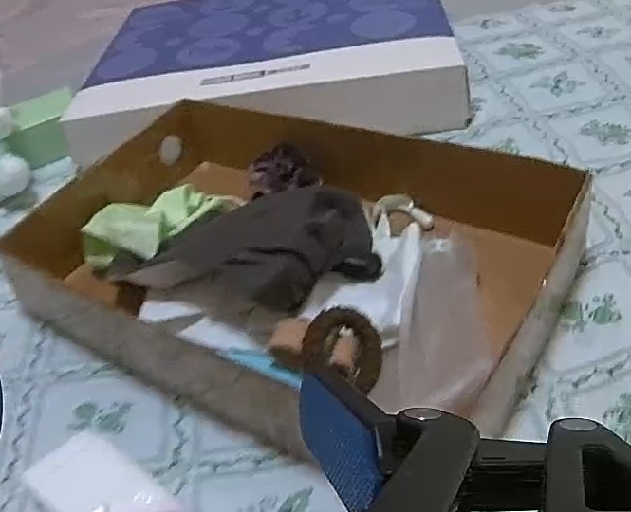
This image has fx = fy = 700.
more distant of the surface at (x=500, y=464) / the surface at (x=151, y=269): the surface at (x=151, y=269)
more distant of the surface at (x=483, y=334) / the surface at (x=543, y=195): the surface at (x=543, y=195)
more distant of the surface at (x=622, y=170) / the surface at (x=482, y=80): the surface at (x=482, y=80)
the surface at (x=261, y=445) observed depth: 14.8 inches
